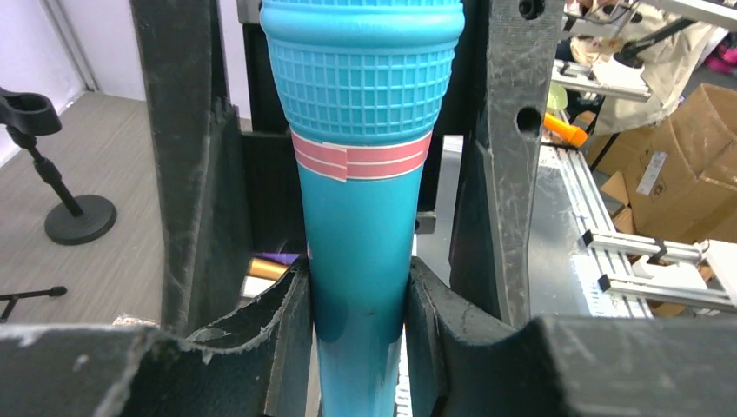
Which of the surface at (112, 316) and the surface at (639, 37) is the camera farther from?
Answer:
surface at (639, 37)
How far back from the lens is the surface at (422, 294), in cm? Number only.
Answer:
9.8
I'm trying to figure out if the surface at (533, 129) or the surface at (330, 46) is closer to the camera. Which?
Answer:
surface at (330, 46)
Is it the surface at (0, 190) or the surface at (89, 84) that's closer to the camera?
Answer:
surface at (0, 190)
